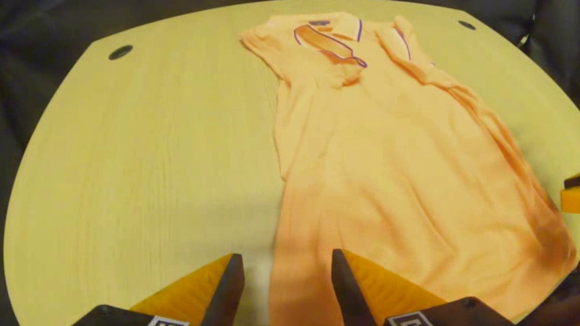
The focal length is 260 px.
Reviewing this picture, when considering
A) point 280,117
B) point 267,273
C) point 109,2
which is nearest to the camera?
point 267,273

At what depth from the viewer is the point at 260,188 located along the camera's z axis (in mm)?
216

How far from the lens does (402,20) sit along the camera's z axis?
0.359 metres

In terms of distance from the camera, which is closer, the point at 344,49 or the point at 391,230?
the point at 391,230

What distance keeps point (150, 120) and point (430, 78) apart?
0.372 m

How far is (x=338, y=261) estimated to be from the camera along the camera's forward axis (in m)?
0.136

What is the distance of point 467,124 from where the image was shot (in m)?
0.258

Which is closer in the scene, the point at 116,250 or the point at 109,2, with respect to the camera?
the point at 116,250

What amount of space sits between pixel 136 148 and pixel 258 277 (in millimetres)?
199

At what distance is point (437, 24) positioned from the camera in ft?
1.467

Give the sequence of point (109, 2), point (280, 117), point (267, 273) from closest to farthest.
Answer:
point (267, 273), point (280, 117), point (109, 2)

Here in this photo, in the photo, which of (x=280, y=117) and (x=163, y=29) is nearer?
(x=280, y=117)

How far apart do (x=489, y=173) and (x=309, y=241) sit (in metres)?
0.216

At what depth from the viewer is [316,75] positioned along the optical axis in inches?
11.66

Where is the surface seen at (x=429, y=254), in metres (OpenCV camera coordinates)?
(0.117, 0.089, 0.179)

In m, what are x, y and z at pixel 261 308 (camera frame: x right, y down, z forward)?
(-0.020, 0.123, 0.159)

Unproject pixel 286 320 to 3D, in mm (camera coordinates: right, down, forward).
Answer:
(-2, 129, 151)

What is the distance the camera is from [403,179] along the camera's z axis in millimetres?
219

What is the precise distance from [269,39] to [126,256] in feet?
1.212

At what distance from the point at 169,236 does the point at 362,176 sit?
177 mm

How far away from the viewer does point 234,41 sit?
0.375 m

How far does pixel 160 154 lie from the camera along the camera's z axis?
0.782 ft

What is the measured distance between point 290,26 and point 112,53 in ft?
1.243
